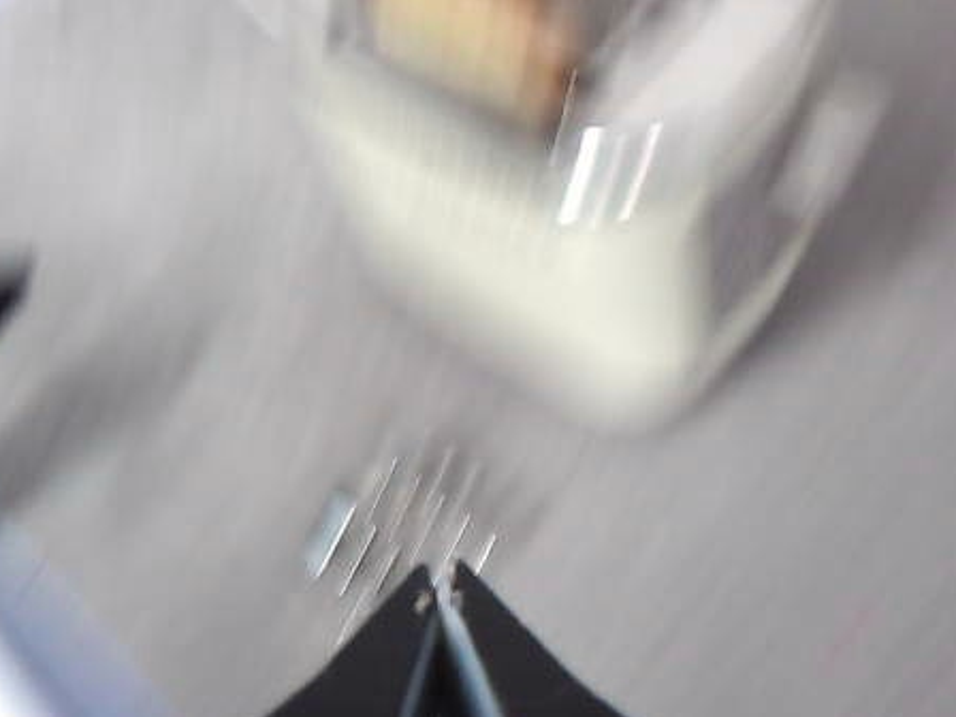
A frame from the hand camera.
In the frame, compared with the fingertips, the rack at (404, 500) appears higher.
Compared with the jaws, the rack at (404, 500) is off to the left.
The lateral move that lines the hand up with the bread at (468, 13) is 0.5 inches right.
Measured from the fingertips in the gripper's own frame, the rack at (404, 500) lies 0.8 inches left, 6.8 inches down and 14.8 inches forward.
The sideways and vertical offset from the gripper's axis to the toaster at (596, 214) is 2.5 inches right and 0.0 inches up.
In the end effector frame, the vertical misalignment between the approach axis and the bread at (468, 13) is 3.1 inches up.
